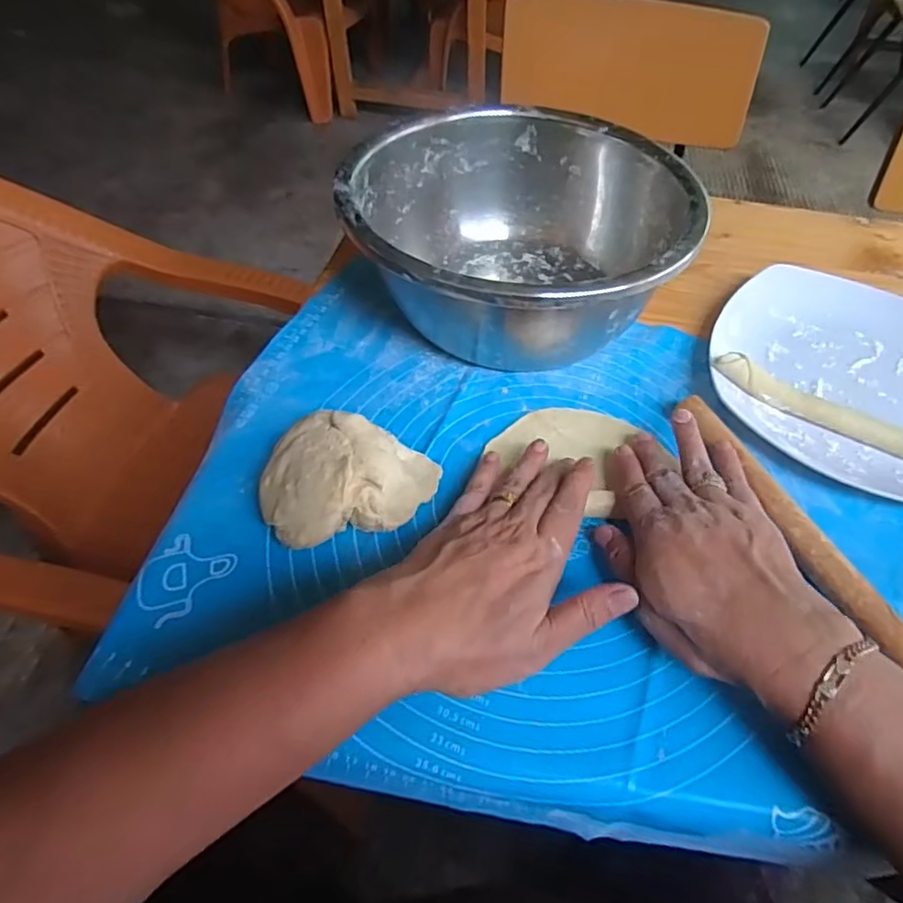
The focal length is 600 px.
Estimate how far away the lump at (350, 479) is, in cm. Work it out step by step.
Edges: (259, 480), (440, 479)
Actual size ≈ 11.2 cm
Size in the image = √((440 − 259)² + (480 − 479)²) = 181 px
Depth = focal length × actual size / size in the image = 600 × 11.2 / 181 = 37.1 cm
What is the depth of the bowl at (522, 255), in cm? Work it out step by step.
Edges: (335, 209), (709, 209)
Actual size ≈ 30.3 cm
Size in the image = 709 − 335 = 374 px
Depth = focal length × actual size / size in the image = 600 × 30.3 / 374 = 48.6 cm
